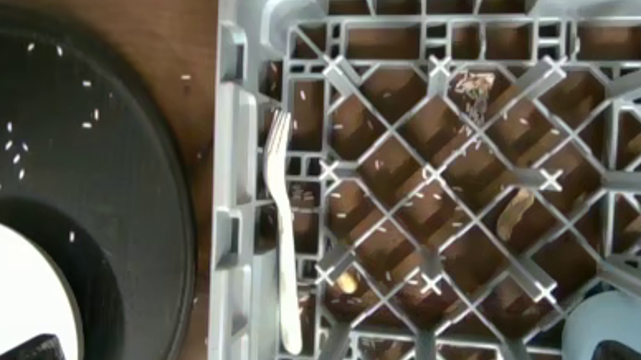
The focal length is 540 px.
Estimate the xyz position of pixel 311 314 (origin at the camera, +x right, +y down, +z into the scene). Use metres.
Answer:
(-0.006, 0.089, 0.357)

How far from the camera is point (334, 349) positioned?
302 mm

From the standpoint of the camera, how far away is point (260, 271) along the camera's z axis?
12.63 inches

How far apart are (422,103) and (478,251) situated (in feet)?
0.331

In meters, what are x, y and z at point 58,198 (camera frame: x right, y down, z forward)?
(-0.196, 0.014, 0.400)

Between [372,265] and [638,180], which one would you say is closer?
[638,180]

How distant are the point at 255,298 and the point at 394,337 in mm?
93

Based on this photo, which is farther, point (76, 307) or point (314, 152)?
point (76, 307)

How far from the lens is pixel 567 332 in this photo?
298 millimetres

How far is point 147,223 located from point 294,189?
0.376 feet

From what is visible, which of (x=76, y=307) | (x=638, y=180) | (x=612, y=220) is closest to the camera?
(x=638, y=180)

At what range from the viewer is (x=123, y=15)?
39.2 centimetres

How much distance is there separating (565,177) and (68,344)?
365mm

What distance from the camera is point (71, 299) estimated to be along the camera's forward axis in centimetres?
38.1

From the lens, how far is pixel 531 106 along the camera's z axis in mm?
335

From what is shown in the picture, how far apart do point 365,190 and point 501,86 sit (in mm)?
109

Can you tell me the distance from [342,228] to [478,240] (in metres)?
0.087

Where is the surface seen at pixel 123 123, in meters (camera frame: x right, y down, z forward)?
(-0.143, -0.041, 0.388)

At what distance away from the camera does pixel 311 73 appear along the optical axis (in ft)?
1.149

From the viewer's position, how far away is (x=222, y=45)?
0.900 ft

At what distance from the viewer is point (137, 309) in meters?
0.388

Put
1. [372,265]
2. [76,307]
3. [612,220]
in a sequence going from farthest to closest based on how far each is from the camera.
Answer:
[76,307], [372,265], [612,220]
